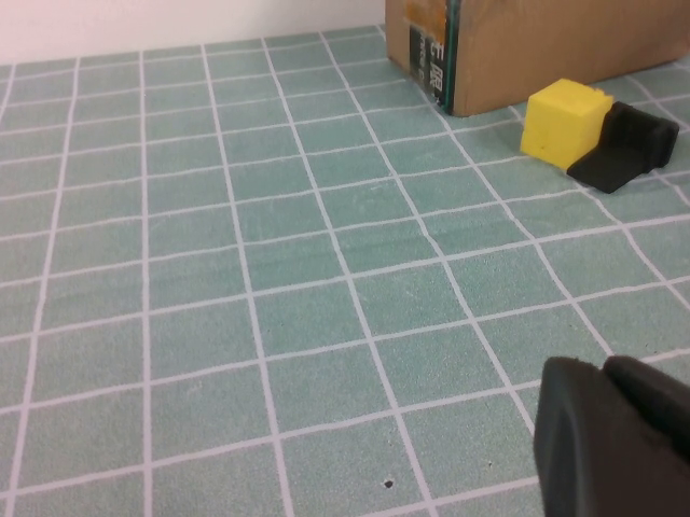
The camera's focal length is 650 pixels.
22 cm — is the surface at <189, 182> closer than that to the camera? Nope.
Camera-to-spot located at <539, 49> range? About 44.3 cm.
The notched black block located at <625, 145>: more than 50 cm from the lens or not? Nope.
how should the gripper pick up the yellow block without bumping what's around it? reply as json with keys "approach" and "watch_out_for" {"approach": "come down from above and pinch two opposite sides that are clear", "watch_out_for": "the black piece right up against it"}
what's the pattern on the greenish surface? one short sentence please it has a grid of pale, slightly pinkish lines.
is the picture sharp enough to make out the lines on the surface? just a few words yes, the lines are clear
